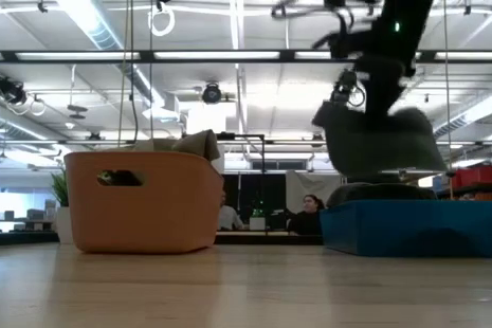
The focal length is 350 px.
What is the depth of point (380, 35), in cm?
44.0
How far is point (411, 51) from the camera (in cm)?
43.5
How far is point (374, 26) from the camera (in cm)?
43.8
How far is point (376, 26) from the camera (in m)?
0.437
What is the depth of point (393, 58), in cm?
38.0
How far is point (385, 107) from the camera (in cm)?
46.9
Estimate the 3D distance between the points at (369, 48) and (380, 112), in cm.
8.6
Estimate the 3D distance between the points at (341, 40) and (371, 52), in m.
0.069
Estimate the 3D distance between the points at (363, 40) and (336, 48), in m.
0.035
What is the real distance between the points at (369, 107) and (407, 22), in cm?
11.0
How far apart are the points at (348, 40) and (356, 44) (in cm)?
2.0
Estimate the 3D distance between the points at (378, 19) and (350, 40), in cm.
4.2
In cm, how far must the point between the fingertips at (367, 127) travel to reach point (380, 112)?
3.1
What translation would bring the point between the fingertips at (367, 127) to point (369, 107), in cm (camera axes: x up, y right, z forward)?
2.4, -0.5, -2.1
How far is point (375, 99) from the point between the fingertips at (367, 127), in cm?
4.3
